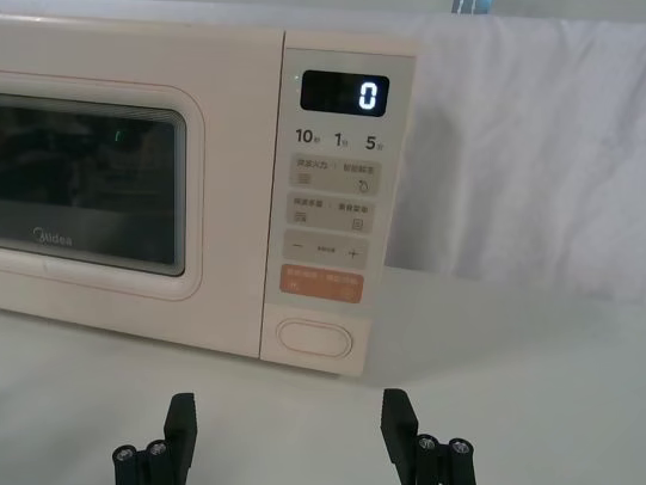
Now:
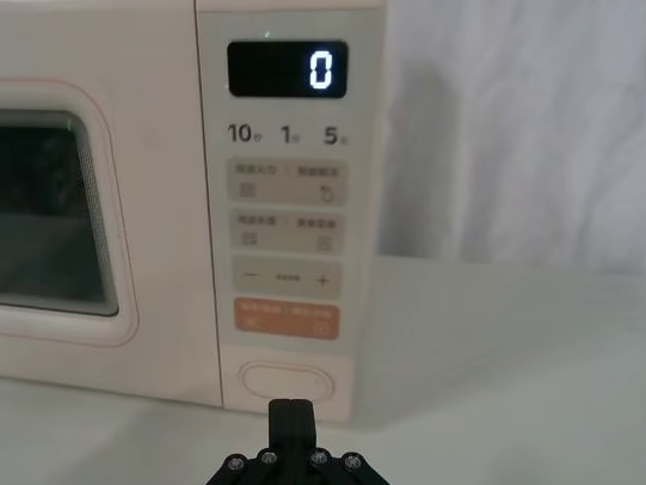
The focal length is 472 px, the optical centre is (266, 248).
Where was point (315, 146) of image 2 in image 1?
[359, 149]
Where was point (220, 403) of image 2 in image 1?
[257, 354]
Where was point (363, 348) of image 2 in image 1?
[372, 331]
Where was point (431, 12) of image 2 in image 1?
[443, 64]
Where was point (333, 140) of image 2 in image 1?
[372, 146]
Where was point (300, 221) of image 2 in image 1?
[341, 205]
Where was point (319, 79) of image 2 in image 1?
[366, 102]
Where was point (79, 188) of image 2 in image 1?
[171, 169]
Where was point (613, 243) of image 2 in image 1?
[588, 272]
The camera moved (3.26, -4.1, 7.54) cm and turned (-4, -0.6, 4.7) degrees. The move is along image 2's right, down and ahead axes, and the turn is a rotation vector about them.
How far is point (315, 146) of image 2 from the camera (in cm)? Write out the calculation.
Match in image 1: (359, 149)
Lens distortion: small
Without the rotation = (359, 149) rotated by (4, 0.6, -4.7) degrees = (356, 106)
Disparity in x = 356 - 315 = 41 px
Pixels from centre = 356 - 266 = 90 px
Depth = (focal length · move right - pixels from centre · move ahead) / disparity = (472 · 3.26 - 90 · 7.54) / 41 = (1538.72 - 678.6) / 41 = 860.12 / 41 = 21.0 cm
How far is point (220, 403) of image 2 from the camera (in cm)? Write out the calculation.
Match in image 1: (257, 354)
Lens distortion: small
Without the rotation = (257, 354) rotated by (4, 0.6, -4.7) degrees = (269, 320)
Disparity in y = 320 - 403 = -83 px
Pixels from centre = 320 - 248 = 72 px
Depth = (focal length · move down - pixels from centre · move ahead) / disparity = (472 · (-4.1) - 72 · 7.54) / (-83) = (-1935.2 - 542.88) / (-83) = -2478.08 / (-83) = 29.9 cm
